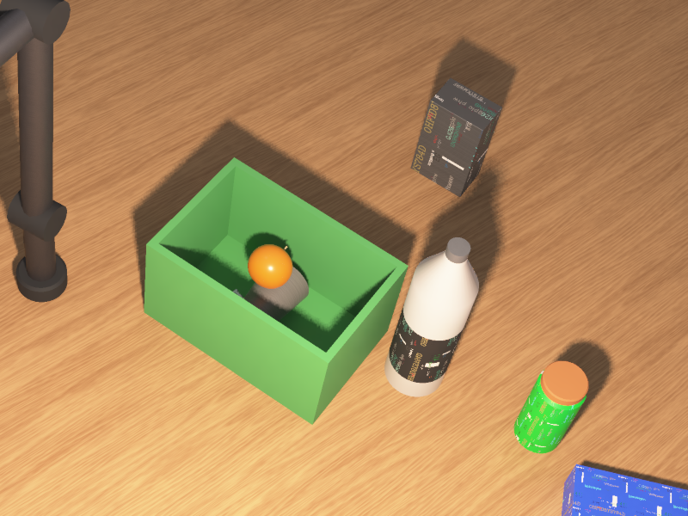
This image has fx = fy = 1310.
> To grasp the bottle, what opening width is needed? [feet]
0.3
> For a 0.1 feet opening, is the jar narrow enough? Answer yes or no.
No
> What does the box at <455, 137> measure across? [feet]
0.3
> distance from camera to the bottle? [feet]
5.7
